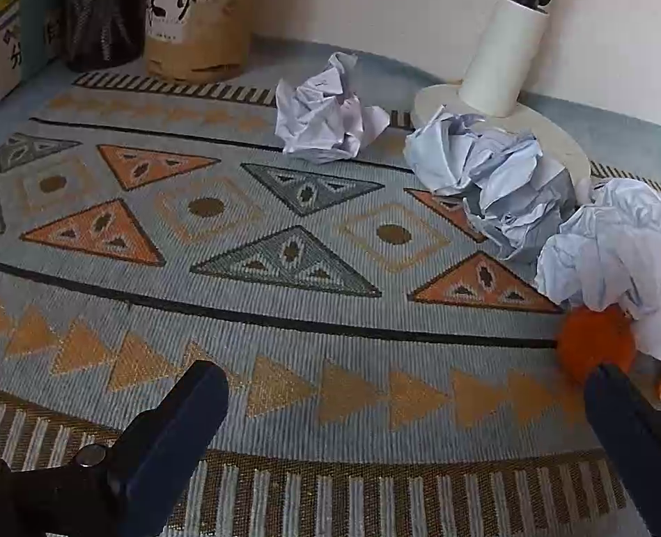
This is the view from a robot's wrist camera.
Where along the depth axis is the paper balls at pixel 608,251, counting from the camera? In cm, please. 15.7 centimetres
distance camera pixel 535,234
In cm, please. 18.7 centimetres
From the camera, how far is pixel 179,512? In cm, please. 11.8 centimetres
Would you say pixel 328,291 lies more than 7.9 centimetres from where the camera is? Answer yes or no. Yes
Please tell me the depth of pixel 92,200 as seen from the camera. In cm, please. 20.8 centimetres
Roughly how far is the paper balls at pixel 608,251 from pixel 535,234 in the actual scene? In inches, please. 1.5 inches
